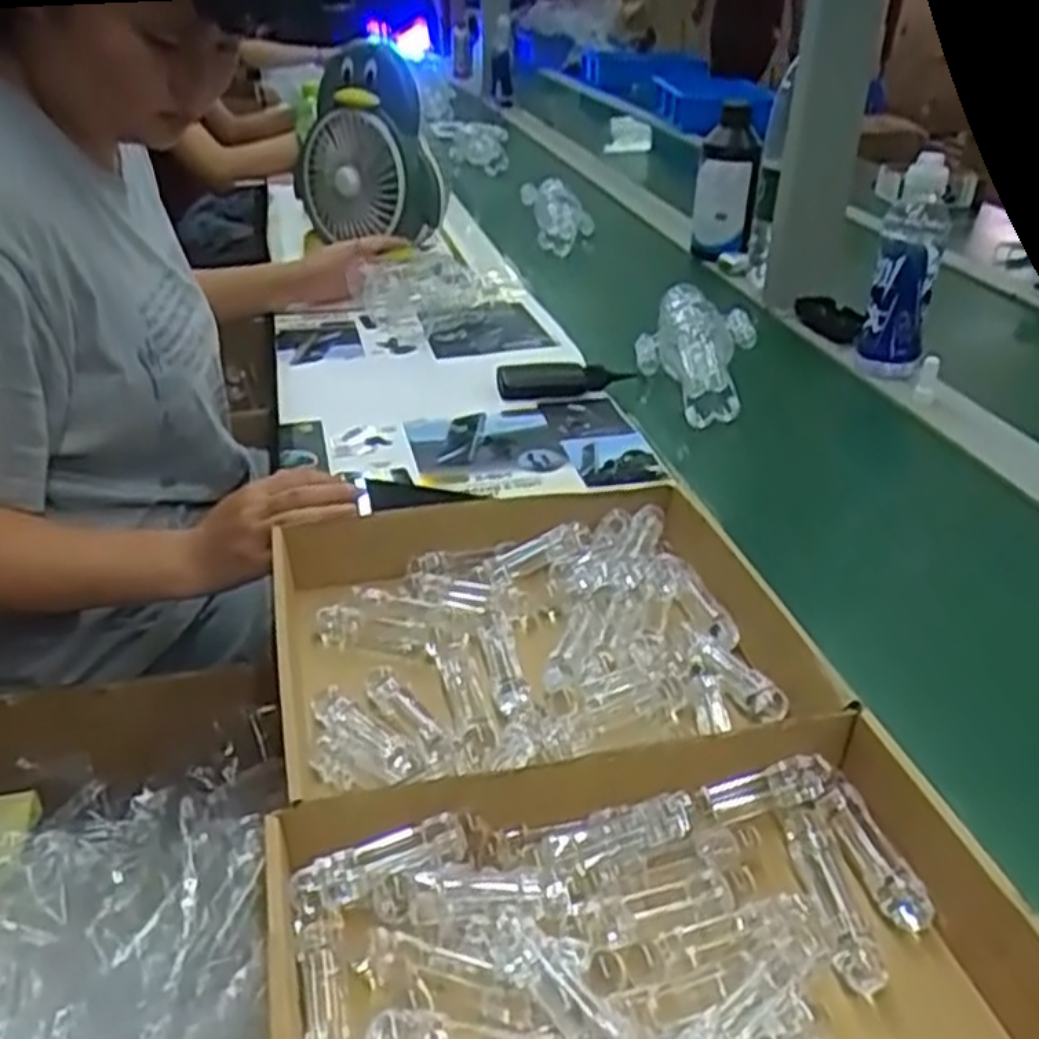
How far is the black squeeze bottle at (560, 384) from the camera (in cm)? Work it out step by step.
Opposite edges: (497, 385), (640, 375)
True size ≈ 15.1 cm
Size in pixels = √((640 − 497)² + (385 − 375)²) = 143 px
Focal length ≈ 980 px
Distance from the camera = focal length × true size ÷ size in pixels = 980 × 15.1 ÷ 143 = 103.5 cm
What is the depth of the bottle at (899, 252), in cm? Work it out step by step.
Opposite edges: (933, 151), (882, 377)
True size ≈ 25.5 cm
Size in pixels = √((933 − 882)² + (377 − 151)²) = 232 px
Distance from the camera = focal length × true size ÷ size in pixels = 980 × 25.5 ÷ 232 = 107.7 cm
